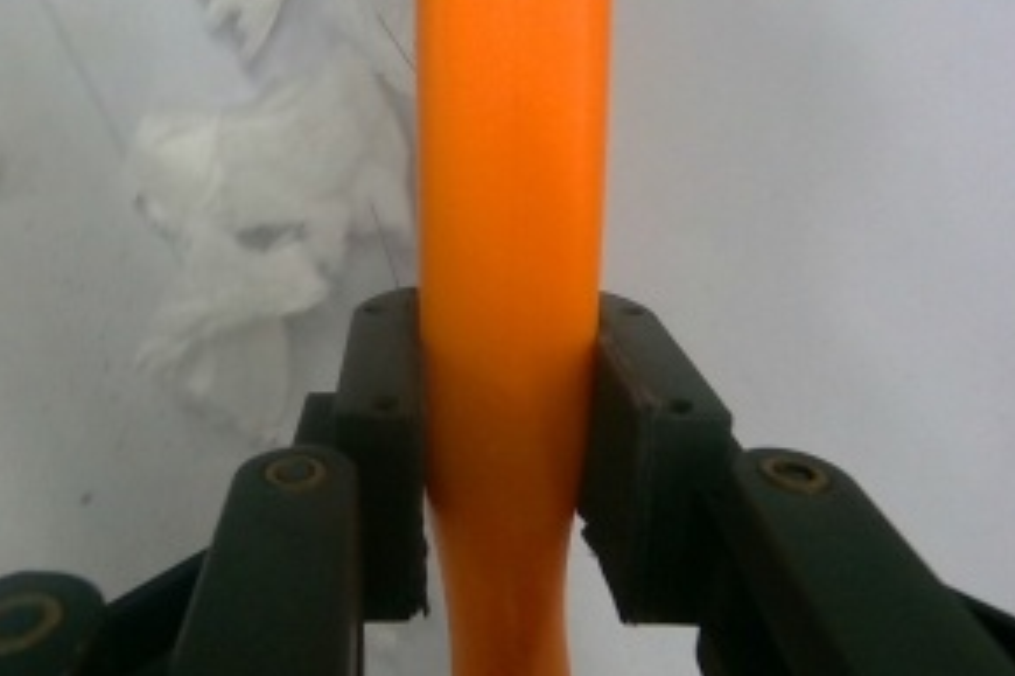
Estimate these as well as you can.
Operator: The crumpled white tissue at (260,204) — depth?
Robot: Close to 7.4 inches.
